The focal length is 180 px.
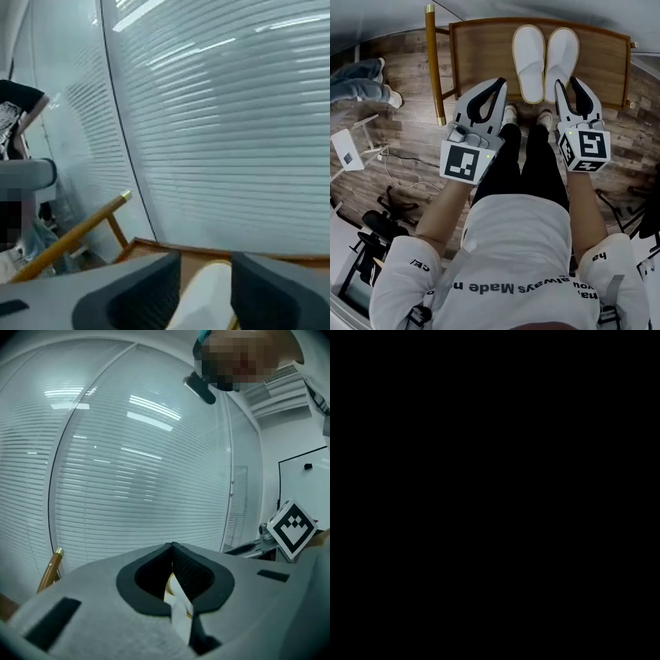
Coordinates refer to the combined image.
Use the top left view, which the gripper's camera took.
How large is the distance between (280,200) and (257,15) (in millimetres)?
423

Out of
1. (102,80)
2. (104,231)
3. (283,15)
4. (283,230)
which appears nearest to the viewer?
(283,15)

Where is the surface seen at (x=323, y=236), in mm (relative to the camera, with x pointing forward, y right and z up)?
(315, 376, -179)

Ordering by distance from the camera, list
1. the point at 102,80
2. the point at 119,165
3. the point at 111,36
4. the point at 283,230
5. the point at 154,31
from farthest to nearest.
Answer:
the point at 119,165, the point at 102,80, the point at 111,36, the point at 154,31, the point at 283,230

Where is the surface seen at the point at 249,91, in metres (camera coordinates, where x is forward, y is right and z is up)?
(0.345, 0.178, 0.163)

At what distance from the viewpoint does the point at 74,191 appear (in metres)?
1.299

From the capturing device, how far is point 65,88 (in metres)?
0.910

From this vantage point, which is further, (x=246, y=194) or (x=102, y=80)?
(x=102, y=80)

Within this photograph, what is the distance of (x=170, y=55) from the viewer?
448 millimetres

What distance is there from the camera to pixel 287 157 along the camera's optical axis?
332 mm

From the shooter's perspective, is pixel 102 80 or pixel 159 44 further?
pixel 102 80

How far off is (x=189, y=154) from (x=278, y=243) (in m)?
0.360

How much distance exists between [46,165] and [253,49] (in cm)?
40.3

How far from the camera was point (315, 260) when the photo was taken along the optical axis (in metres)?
0.227

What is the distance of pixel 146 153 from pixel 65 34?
30.99 inches

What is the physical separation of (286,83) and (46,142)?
5.315 feet

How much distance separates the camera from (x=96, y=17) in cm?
57.6

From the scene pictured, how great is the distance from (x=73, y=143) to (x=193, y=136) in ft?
2.674

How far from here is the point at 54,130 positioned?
120.5 cm

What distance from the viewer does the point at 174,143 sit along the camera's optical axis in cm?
53.7

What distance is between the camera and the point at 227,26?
328 mm

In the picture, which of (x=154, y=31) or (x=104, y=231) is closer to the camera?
(x=154, y=31)

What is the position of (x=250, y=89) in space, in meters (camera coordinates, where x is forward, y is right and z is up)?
(0.343, 0.180, 0.165)
